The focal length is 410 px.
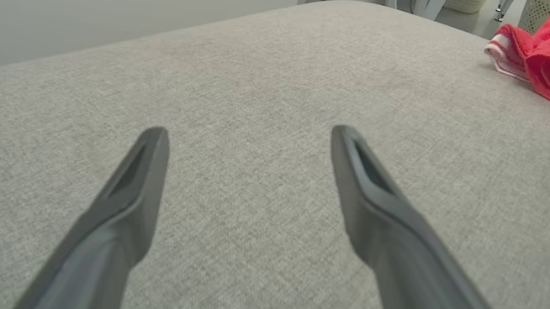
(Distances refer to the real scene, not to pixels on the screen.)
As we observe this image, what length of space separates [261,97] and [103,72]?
104 mm

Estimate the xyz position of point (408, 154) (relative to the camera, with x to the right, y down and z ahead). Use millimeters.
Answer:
(71, -1, 230)

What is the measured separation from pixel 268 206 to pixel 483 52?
0.349m

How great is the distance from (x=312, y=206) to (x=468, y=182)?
0.301 ft

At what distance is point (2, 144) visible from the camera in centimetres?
17.3

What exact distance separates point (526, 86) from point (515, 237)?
0.219 m

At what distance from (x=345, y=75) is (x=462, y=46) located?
0.192 metres

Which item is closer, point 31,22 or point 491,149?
point 491,149

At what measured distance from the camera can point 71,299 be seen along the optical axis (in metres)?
0.061

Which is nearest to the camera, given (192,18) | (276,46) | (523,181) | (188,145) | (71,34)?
(188,145)

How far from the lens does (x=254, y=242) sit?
157mm

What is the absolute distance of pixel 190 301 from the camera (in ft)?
0.436

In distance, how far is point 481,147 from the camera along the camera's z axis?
9.96 inches

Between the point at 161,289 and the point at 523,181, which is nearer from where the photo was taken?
the point at 161,289

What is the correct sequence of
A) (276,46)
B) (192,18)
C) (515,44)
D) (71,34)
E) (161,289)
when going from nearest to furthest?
(161,289) → (276,46) → (515,44) → (71,34) → (192,18)

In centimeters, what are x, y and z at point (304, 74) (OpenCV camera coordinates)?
(2.0, -5.8, 29.1)

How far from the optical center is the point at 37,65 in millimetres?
250

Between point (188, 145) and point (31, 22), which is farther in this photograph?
point (31, 22)

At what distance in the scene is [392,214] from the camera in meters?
0.081

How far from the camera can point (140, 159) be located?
3.55 inches

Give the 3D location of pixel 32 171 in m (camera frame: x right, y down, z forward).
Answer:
(-0.101, 0.008, 0.163)

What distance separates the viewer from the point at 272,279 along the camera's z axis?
14.7cm

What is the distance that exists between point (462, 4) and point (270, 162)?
2326 mm
